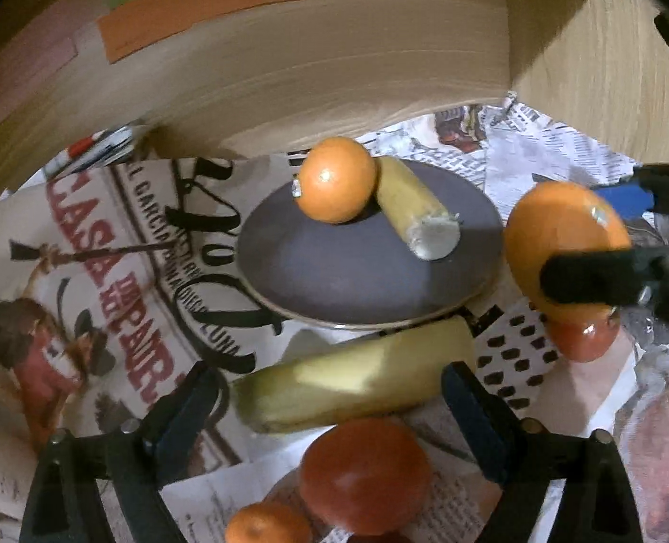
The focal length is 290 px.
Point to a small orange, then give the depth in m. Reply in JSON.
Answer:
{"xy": [335, 186], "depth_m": 0.191}

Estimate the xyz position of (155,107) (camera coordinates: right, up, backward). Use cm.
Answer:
(-17.7, 16.7, -22.0)

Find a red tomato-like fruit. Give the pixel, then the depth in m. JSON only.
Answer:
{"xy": [364, 477], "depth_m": 0.077}

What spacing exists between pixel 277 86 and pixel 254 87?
25 mm

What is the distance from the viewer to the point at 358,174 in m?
0.193

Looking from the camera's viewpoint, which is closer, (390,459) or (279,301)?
(390,459)

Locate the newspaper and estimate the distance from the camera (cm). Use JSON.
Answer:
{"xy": [107, 243], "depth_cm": 16.9}

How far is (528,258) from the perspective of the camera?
93mm

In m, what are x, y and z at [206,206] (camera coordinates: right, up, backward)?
(-0.113, 0.059, -0.239)

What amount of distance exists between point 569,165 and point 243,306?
413 millimetres

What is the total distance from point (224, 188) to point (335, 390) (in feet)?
0.699

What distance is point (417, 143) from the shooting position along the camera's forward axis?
1.139 feet

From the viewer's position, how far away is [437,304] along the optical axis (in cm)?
15.0

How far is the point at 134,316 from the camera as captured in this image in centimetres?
19.8

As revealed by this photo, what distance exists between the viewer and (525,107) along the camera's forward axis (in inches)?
13.14

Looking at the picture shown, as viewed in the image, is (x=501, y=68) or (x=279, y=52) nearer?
(x=279, y=52)

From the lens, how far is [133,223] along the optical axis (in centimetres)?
17.7

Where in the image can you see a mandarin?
(266, 536)

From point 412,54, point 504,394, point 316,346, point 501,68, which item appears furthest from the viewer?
point 501,68

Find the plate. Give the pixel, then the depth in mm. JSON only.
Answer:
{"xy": [354, 281], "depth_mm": 184}

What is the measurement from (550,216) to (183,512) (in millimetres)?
210

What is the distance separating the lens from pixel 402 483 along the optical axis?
7.7 cm
